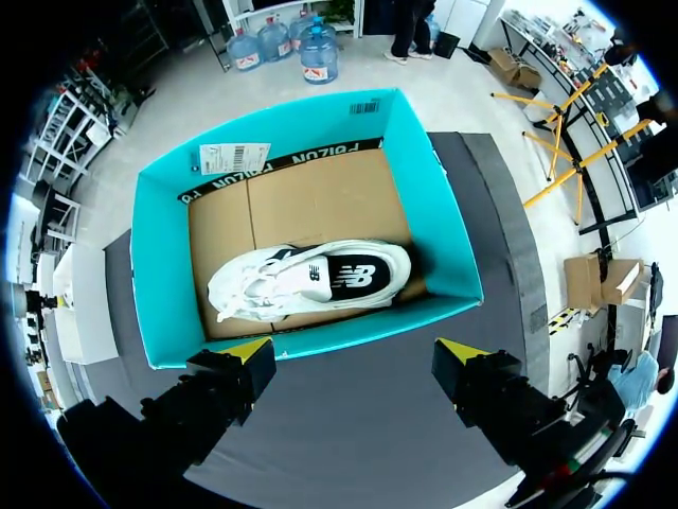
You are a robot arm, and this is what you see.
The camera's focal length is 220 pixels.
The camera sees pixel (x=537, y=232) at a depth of 119.1 centimeters.
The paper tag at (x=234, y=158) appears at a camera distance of 28.1 centimeters.
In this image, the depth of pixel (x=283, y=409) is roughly 31.1 centimeters.
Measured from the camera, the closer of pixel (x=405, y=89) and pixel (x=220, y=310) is pixel (x=220, y=310).
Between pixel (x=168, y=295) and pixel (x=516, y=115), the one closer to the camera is pixel (x=168, y=295).
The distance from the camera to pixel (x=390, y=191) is 35.9 centimeters.
